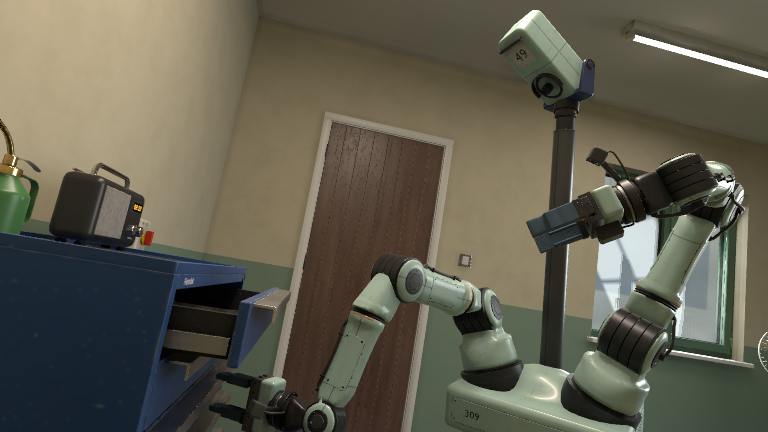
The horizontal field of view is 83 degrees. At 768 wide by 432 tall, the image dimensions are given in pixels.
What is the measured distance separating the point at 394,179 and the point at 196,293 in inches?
74.68

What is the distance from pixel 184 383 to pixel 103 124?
2.810 feet

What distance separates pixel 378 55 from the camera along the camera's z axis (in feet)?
9.880

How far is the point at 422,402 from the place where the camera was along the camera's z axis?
2759mm

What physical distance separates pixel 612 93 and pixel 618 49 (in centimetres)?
56.9

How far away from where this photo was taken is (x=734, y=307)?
10.951 feet

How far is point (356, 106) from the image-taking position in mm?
2937

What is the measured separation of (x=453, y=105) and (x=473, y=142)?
0.974 feet

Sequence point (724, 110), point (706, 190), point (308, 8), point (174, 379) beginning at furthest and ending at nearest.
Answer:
point (724, 110) → point (308, 8) → point (174, 379) → point (706, 190)

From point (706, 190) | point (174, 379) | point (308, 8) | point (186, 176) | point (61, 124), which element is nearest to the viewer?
point (706, 190)

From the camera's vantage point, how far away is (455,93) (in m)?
3.075

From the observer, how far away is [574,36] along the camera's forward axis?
2556 mm

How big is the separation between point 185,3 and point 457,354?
241.8 centimetres

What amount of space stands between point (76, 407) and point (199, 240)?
208.5 centimetres

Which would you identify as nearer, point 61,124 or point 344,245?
point 61,124

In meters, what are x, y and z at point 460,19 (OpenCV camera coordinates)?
(0.454, -1.166, 2.579)

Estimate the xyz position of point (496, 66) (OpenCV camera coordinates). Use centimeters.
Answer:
(78.1, -103.8, 302.0)

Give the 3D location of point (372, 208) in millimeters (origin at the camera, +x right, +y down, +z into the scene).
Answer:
(-76, -49, 2867)

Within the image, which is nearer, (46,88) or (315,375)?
(46,88)

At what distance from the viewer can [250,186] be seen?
274.8 cm

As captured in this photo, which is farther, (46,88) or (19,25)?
(46,88)

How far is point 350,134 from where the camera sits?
2.906 meters

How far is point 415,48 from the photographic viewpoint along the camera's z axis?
296.8 centimetres
